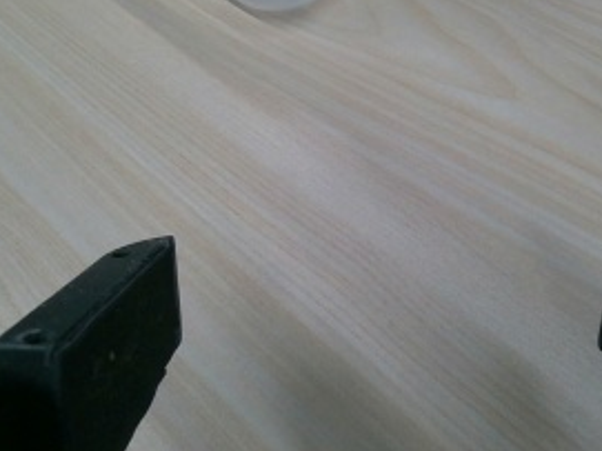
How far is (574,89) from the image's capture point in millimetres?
154

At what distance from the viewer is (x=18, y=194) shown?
164mm

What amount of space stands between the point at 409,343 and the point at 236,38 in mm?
130

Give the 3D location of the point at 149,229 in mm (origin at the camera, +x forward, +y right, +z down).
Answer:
(151, -46, 1)

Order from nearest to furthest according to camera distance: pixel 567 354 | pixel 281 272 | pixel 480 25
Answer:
pixel 567 354
pixel 281 272
pixel 480 25

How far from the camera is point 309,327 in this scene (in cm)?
13.0

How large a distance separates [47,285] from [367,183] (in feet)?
0.325

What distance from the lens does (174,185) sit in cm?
15.8

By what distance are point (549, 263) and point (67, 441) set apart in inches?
4.71

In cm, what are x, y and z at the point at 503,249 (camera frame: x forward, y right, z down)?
(13.2, 5.7, 0.7)

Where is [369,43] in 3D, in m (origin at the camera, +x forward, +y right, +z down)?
(0.176, 0.026, -0.067)

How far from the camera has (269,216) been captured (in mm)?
148

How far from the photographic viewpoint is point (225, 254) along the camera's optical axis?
5.65 inches

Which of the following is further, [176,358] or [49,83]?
[49,83]

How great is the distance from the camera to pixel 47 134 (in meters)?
0.175

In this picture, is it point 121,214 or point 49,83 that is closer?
point 121,214

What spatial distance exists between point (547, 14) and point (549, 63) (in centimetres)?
2.5

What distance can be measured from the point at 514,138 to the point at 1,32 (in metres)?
0.205

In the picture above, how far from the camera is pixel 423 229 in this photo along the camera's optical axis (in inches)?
5.45

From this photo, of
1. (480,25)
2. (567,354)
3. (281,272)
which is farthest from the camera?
(480,25)

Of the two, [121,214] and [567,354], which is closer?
[567,354]

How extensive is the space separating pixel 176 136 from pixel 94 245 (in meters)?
0.044

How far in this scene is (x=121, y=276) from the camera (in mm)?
75
